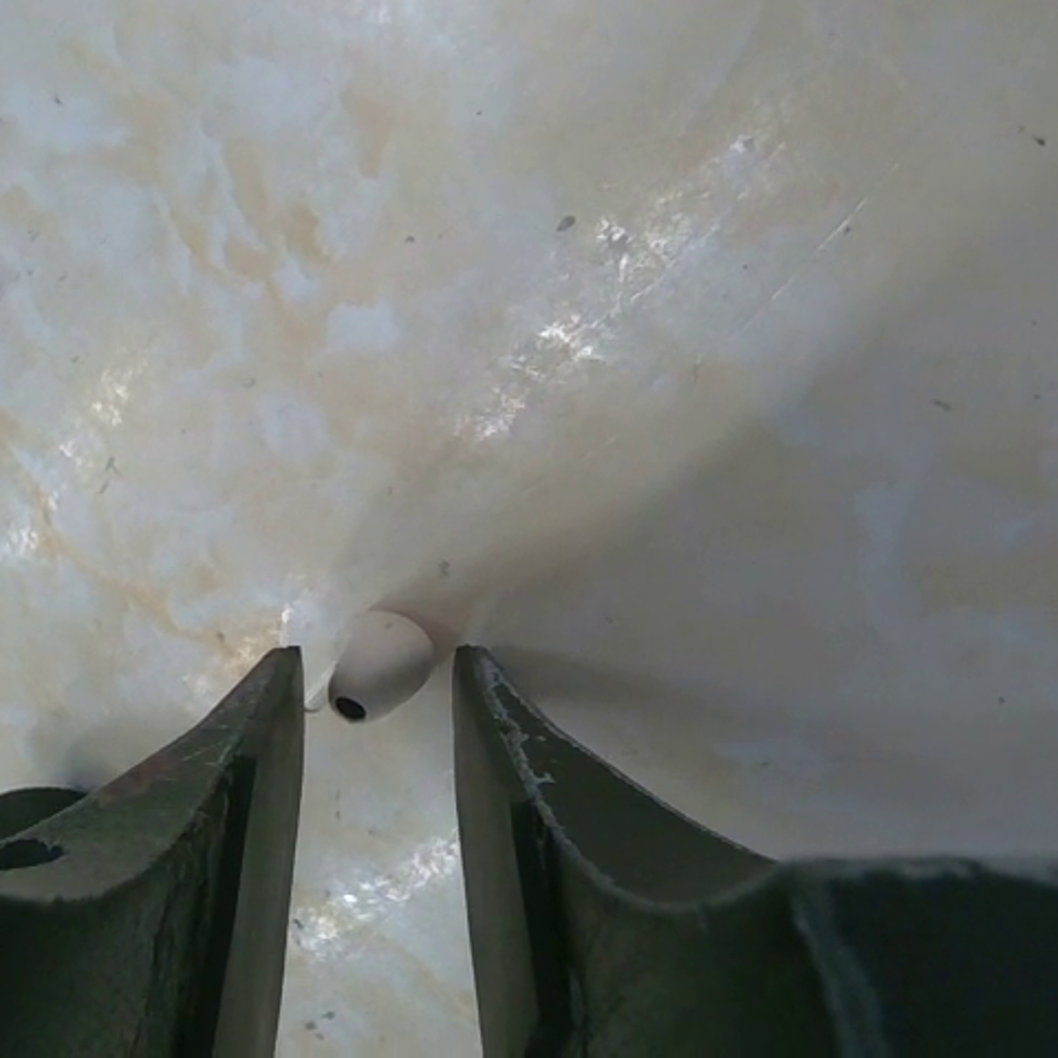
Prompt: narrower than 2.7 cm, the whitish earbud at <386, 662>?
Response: yes

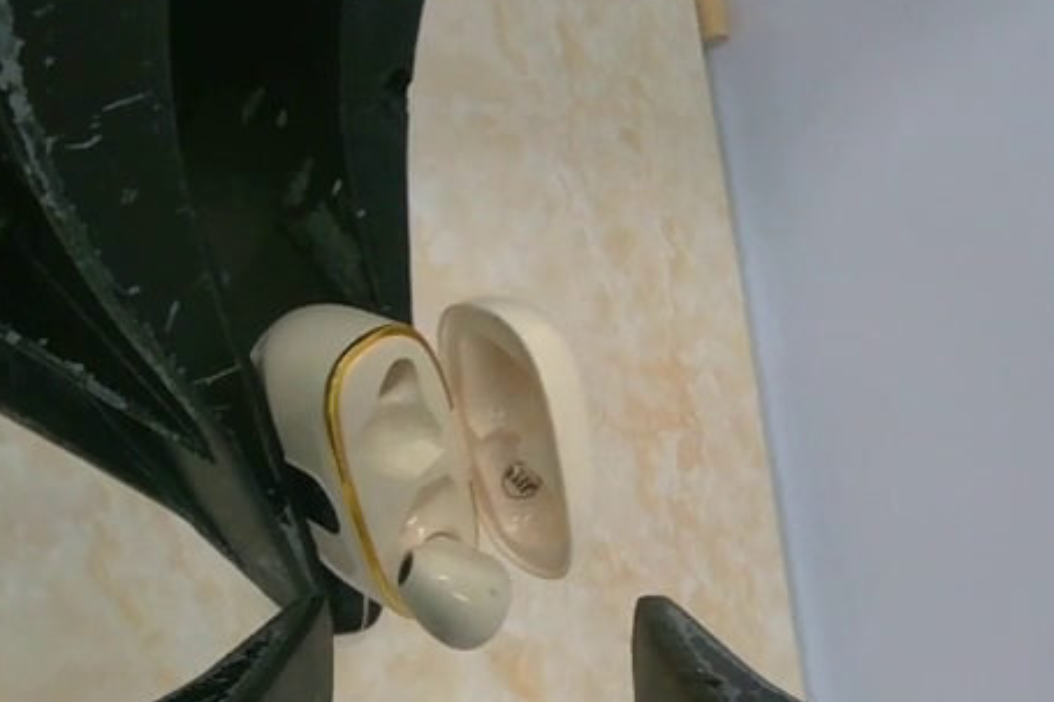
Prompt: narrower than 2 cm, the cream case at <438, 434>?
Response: no

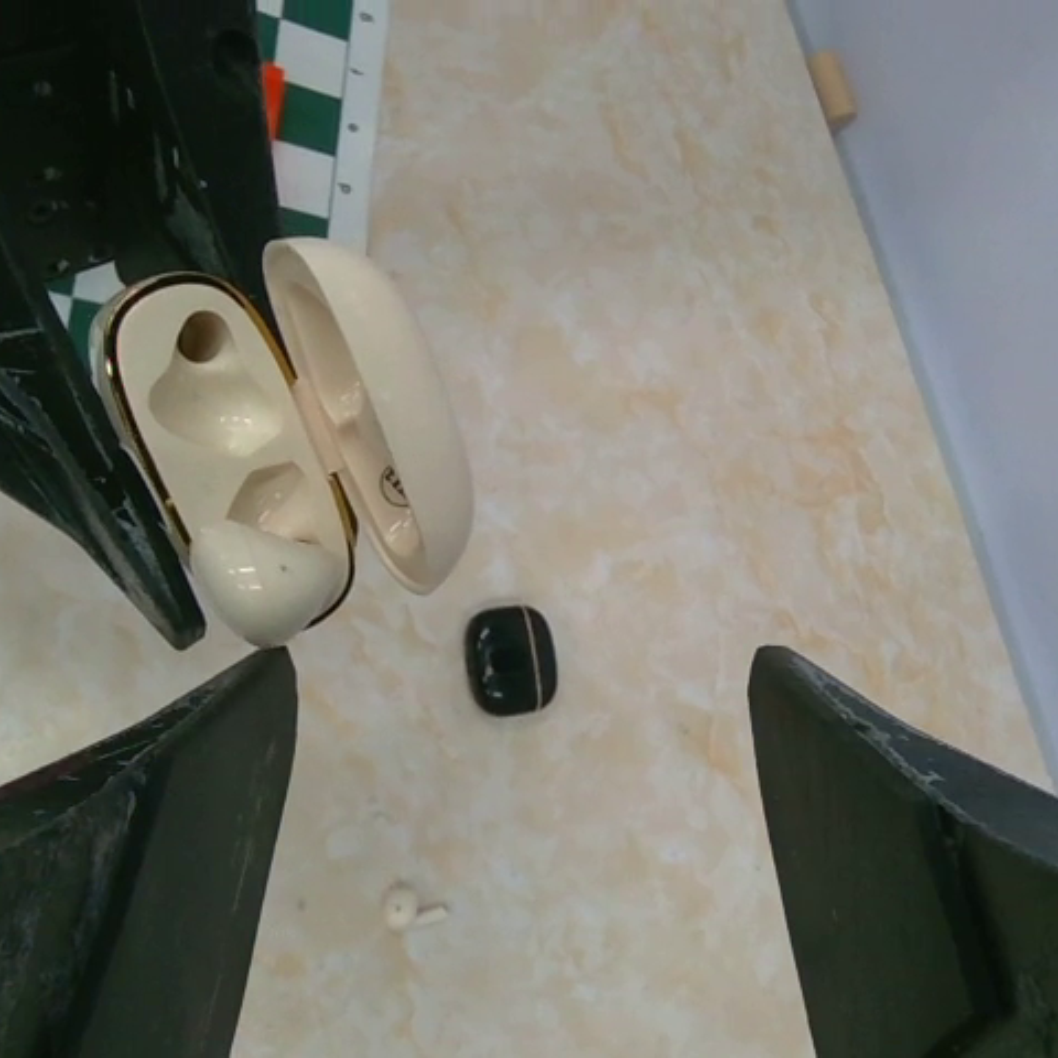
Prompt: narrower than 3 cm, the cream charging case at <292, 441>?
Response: no

